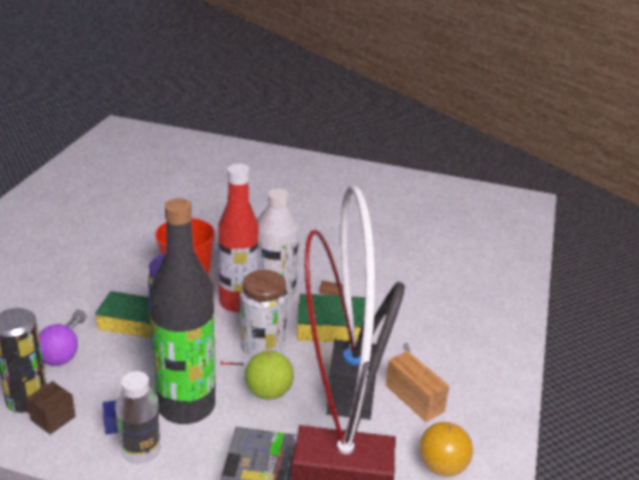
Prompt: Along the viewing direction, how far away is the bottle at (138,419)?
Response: 36.5in from the camera.

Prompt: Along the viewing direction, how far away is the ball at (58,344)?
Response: 42.0in from the camera.

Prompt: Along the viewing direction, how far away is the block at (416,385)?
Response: 41.0in from the camera.

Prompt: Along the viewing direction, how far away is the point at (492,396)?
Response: 43.1in from the camera.

